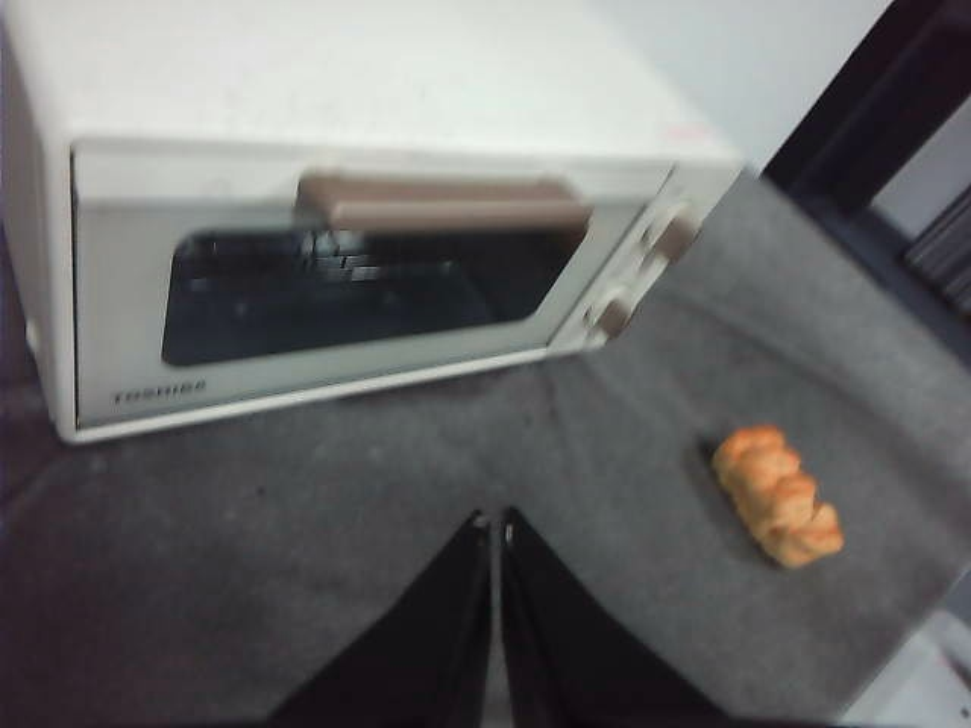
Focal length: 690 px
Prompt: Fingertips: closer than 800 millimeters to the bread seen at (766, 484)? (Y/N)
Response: Y

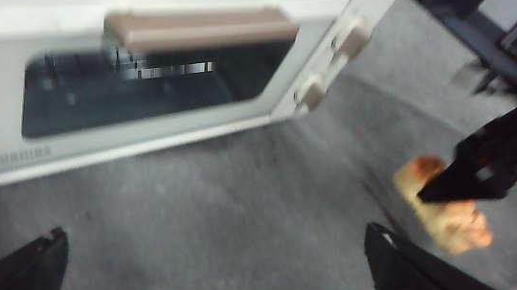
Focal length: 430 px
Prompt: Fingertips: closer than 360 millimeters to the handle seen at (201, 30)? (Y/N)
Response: Y

